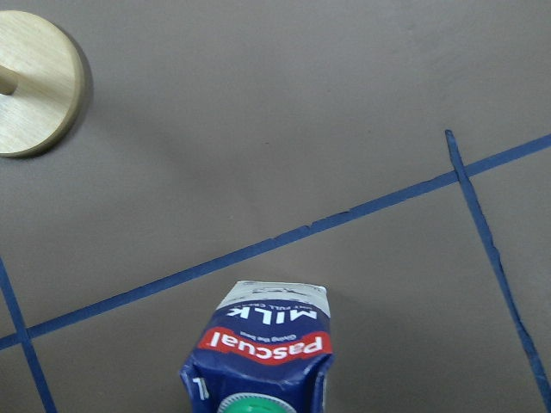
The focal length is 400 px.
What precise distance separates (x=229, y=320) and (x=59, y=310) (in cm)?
23.2

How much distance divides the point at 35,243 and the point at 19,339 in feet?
0.281

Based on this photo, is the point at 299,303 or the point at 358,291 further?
the point at 358,291

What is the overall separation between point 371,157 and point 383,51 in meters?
0.091

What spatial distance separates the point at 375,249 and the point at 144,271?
19.9cm

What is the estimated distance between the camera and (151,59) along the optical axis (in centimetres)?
34.7

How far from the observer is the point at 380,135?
337mm

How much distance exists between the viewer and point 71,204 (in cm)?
35.0

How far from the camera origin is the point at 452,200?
33.4 centimetres

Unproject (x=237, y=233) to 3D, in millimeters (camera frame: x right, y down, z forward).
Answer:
(-33, 21, 343)

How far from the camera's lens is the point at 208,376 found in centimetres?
15.7

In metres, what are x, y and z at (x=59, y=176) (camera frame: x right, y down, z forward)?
(-0.189, -0.028, 0.351)

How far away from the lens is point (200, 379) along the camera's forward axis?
0.158 meters

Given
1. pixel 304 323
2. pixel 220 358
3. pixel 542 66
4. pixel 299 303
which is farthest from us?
pixel 542 66

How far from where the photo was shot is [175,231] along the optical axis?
345mm

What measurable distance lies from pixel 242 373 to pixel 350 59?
0.902 ft

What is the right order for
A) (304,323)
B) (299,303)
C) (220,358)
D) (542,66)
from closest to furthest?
1. (220,358)
2. (304,323)
3. (299,303)
4. (542,66)

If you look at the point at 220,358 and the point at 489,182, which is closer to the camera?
the point at 220,358

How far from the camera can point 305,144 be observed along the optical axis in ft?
1.116

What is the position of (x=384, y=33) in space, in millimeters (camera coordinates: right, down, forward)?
(91, -148, 338)

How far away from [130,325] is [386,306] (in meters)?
0.220

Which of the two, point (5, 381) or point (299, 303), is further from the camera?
point (5, 381)

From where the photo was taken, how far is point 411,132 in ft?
1.103
